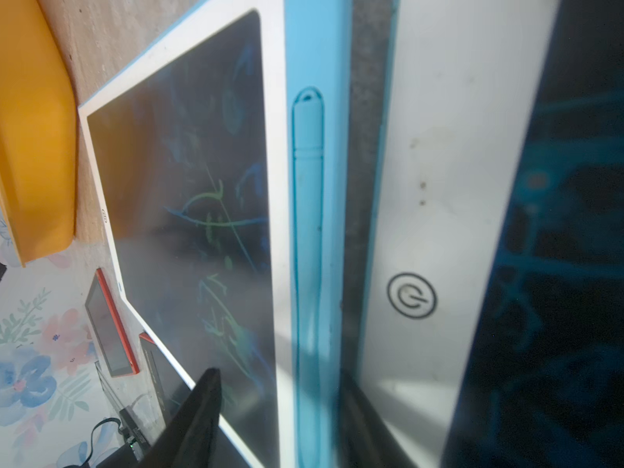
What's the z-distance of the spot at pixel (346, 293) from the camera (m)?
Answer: About 0.091 m
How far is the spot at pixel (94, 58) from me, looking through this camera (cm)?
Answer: About 18.0 cm
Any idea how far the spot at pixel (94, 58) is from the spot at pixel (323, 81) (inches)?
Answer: About 8.8 in
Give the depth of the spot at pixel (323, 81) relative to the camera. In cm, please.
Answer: About 6.4 cm
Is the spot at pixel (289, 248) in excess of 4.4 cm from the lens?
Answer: Yes
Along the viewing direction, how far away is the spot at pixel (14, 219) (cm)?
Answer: About 26.5 cm
